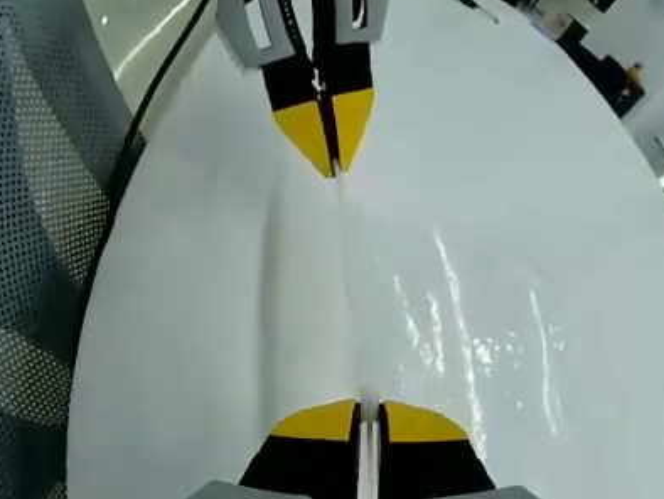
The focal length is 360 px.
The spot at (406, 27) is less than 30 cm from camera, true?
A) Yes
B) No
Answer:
B
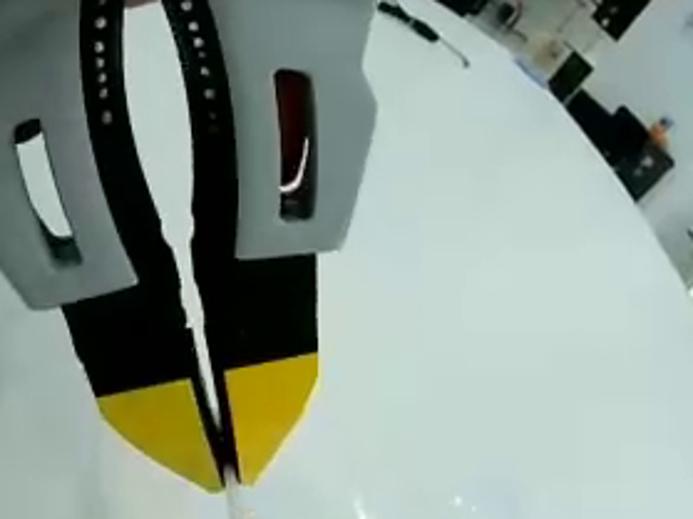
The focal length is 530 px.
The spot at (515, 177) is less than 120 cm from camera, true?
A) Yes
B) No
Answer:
A
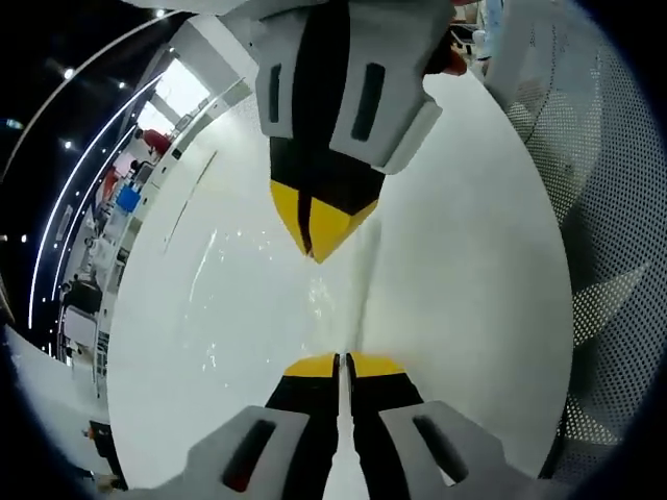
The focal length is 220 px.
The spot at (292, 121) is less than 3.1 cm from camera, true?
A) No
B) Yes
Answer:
A
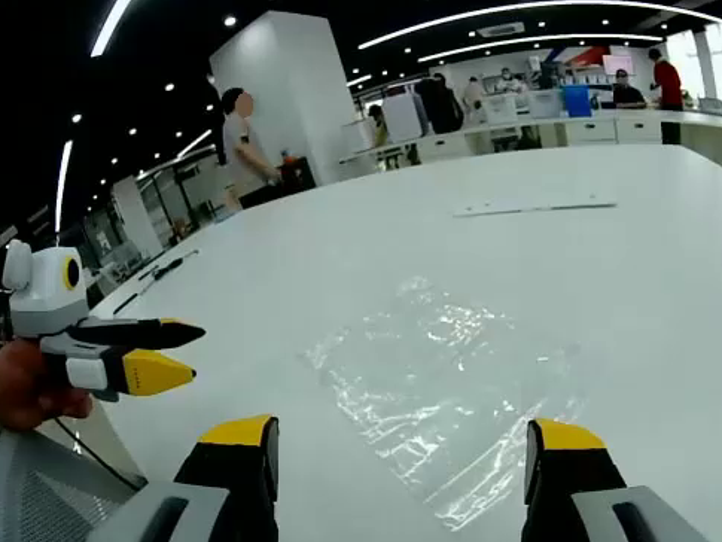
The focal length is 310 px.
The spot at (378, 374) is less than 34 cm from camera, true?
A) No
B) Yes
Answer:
B
